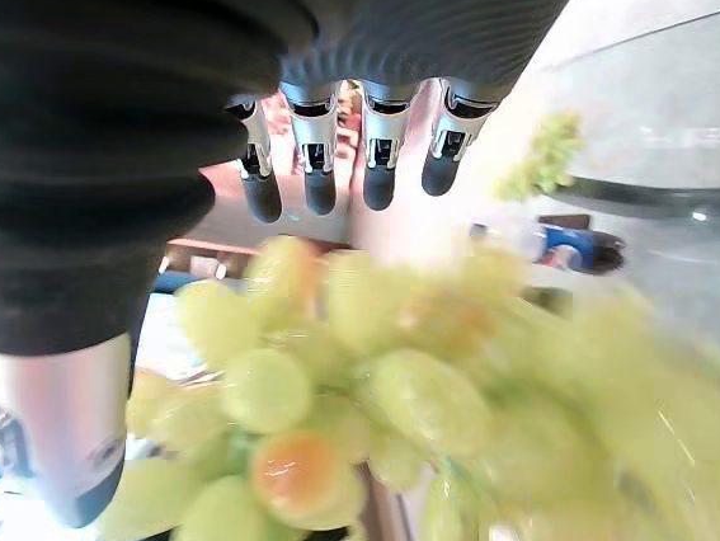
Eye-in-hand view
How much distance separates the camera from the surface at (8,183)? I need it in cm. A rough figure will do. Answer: About 4 centimeters
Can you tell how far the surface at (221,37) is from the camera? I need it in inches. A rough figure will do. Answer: About 2 inches
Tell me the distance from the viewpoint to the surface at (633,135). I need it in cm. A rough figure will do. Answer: About 70 centimeters
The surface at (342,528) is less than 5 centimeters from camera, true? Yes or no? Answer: No
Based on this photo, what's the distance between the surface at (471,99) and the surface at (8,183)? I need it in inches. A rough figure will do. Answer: About 5 inches
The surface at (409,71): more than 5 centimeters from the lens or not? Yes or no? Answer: Yes
